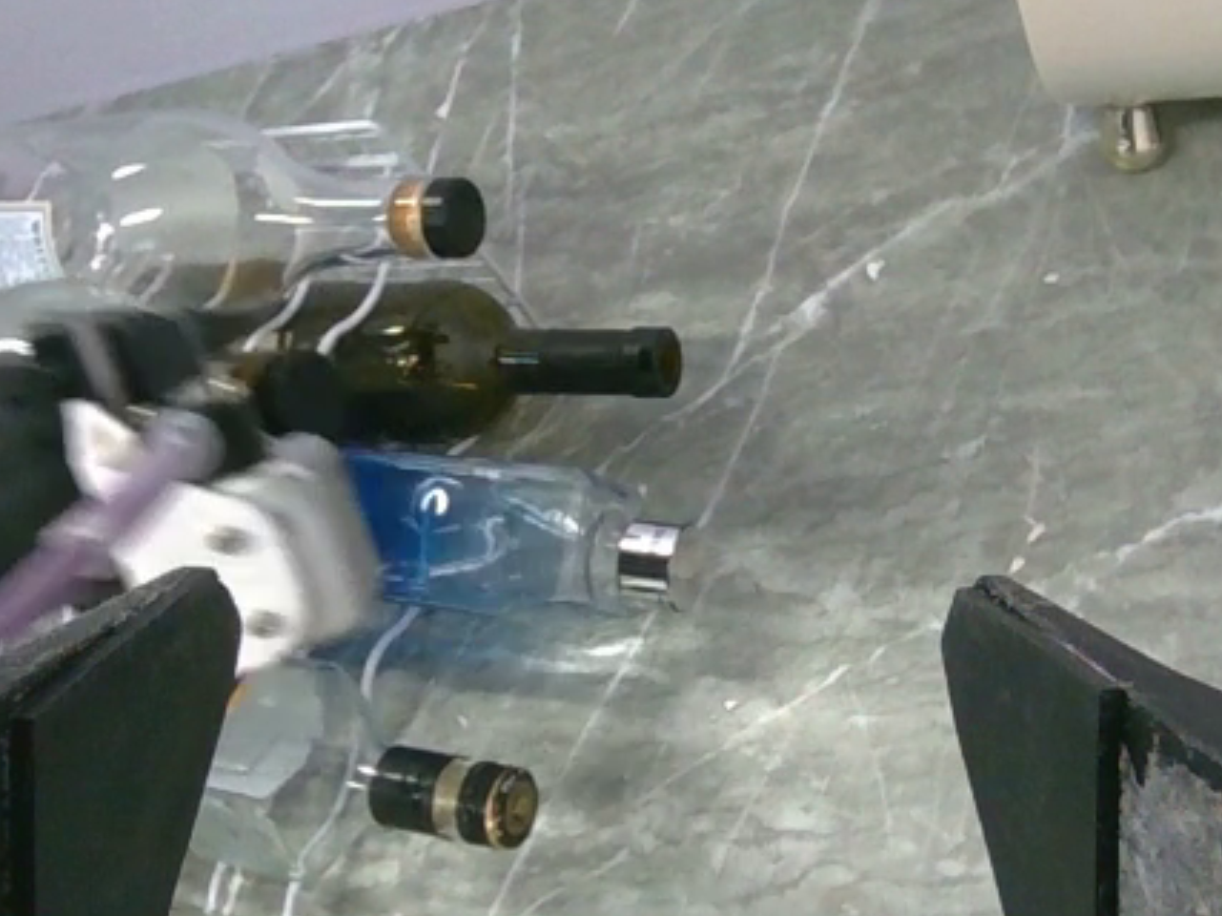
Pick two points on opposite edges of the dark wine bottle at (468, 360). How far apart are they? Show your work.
Physical size ≈ 15.5 cm
Opposite edges: (333, 360), (682, 360)
Size in the image = 682 − 333 = 349 px
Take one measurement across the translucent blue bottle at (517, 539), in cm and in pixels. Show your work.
Physical size ≈ 5.4 cm
Opposite edges: (511, 609), (524, 464)
Size in the image = √((524 − 511)² + (609 − 464)²) = 146 px
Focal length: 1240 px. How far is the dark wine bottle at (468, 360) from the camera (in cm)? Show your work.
Depth = focal length × physical size / size in the image = 1240 × 15.5 / 349 = 55.1 cm
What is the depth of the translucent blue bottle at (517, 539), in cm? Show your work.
Depth = focal length × physical size / size in the image = 1240 × 5.4 / 146 = 45.9 cm
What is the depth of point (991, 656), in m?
0.132
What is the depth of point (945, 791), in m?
0.425
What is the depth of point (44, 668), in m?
0.109
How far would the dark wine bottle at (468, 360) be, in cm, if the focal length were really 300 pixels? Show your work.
Depth = focal length × physical size / size in the image = 300 × 15.5 / 349 = 13.3 cm
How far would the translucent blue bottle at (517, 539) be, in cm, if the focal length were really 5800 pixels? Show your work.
Depth = focal length × physical size / size in the image = 5800 × 5.4 / 146 = 214.5 cm
